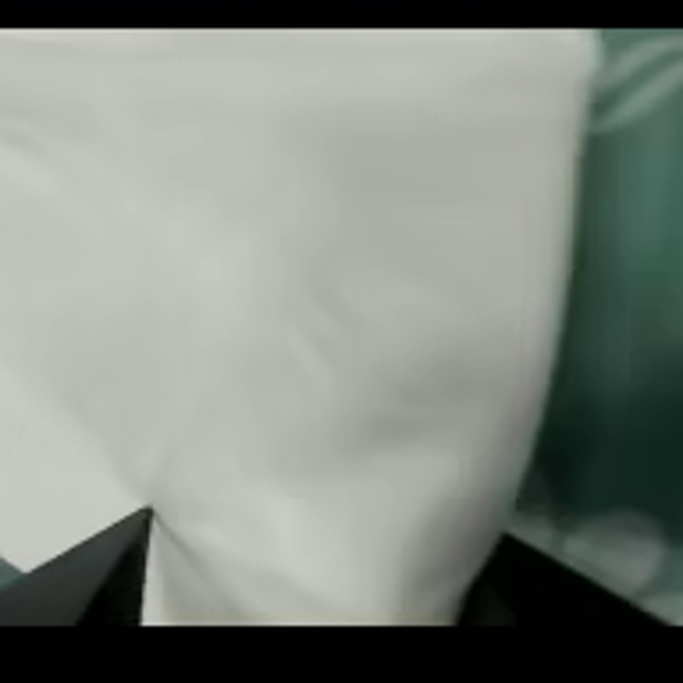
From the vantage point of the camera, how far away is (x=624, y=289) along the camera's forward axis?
0.138 metres

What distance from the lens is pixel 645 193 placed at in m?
0.130

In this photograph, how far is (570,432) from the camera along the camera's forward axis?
0.504ft

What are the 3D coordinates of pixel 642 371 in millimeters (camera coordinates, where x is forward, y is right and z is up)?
(143, 51, -5)

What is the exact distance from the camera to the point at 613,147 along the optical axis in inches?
5.13

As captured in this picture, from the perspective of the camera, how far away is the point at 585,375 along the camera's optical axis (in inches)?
5.82

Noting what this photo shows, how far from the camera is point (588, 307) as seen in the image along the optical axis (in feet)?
0.468

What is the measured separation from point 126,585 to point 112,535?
11 mm

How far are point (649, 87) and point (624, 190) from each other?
0.016m

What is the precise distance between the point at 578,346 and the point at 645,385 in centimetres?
1.3

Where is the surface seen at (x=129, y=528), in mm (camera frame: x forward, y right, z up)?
(176, -47, -41)

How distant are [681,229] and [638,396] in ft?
0.103

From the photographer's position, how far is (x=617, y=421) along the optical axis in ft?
0.489

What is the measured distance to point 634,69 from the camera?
0.124 meters

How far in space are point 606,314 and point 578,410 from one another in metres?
0.020

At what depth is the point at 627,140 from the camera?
129 millimetres

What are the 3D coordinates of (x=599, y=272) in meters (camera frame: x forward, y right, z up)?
(0.139, 0.043, 0.011)
